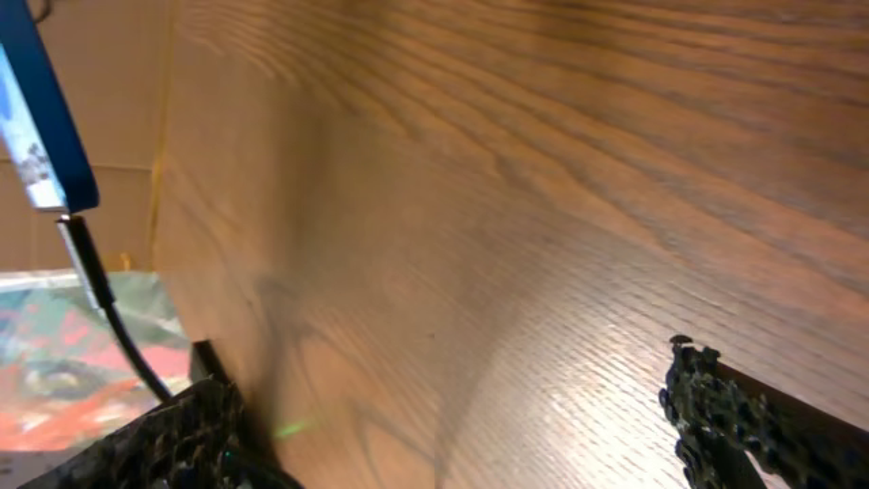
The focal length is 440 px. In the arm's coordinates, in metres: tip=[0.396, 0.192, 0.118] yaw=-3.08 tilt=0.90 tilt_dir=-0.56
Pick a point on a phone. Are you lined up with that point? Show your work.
Phone: at (37, 128)
Where the gripper would land, going straight down: (650, 337)
Offset right in the image ≈ -0.061 m
Offset up in the image ≈ 0.060 m
Image right, in the arm's axes = (cos(yaw), sin(yaw)) = (cos(-3.08), sin(-3.08)) = (-0.998, -0.062)
Image up, in the arm's axes = (-sin(yaw), cos(yaw)) = (0.062, -0.998)
Move = offset right × image right + offset up × image up = -0.061 × (-0.998, -0.062) + 0.060 × (0.062, -0.998) = (0.065, -0.056) m
New position = tip + move = (0.396, 0.192) + (0.065, -0.056) = (0.461, 0.136) m
Distance to move = √(0.065² + (-0.056)²) = 0.086 m
Lined up (within 0.02 m)? 0.086 ≥ 0.02, so no
